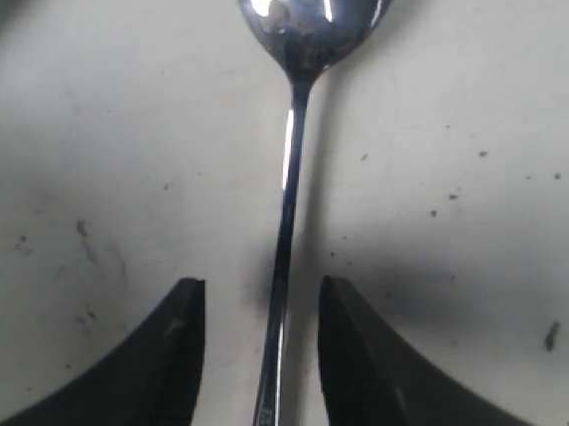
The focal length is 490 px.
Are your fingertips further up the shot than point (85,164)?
no
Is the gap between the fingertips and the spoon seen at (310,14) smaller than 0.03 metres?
no
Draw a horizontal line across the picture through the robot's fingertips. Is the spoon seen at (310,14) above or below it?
above
